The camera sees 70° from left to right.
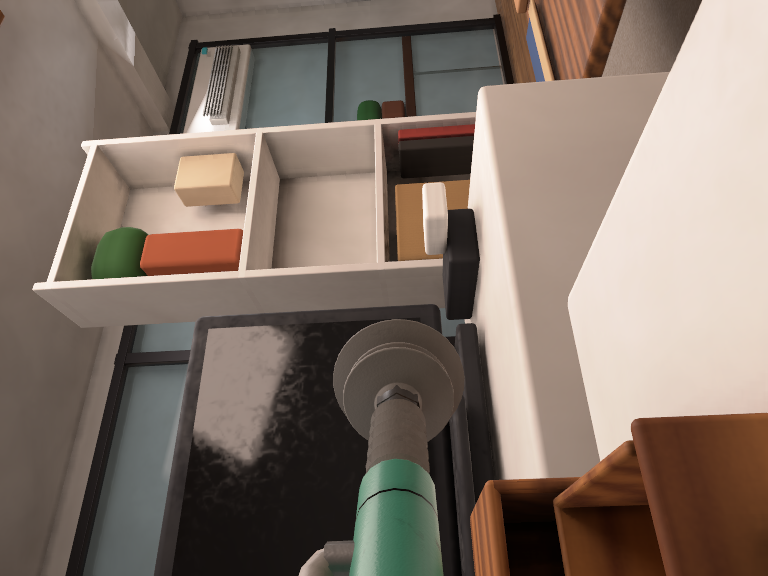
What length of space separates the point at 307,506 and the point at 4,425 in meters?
2.351

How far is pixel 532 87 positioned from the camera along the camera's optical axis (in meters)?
1.081

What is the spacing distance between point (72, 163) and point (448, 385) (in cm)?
381.4

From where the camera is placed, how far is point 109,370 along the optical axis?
3.439 metres

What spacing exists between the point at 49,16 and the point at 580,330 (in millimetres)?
3833

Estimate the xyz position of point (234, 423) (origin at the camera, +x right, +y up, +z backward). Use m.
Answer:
(-0.327, -0.297, -1.200)

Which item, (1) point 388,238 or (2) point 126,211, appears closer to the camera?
(1) point 388,238

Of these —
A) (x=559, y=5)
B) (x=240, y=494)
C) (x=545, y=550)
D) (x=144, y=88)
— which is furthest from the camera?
(x=144, y=88)

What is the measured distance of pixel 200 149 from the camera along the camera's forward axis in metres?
2.187

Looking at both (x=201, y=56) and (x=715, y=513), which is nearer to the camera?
(x=715, y=513)

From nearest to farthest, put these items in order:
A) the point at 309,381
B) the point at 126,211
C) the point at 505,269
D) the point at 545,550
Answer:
the point at 545,550 → the point at 505,269 → the point at 309,381 → the point at 126,211

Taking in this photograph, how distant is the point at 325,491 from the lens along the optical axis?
3.659 feet

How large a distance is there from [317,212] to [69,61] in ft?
7.559

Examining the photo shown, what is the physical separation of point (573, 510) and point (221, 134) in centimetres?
212.3

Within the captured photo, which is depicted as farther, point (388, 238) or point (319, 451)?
point (388, 238)

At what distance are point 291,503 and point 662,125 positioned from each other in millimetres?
1014

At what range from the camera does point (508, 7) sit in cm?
436.2

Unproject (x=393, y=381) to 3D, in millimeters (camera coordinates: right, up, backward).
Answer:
(3, -29, -170)

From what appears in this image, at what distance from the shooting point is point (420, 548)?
0.101m

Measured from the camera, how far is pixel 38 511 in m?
2.898

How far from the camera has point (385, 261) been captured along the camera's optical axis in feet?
5.888

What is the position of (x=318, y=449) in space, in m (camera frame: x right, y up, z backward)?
(-0.138, -0.341, -1.158)

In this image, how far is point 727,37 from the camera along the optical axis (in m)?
0.250
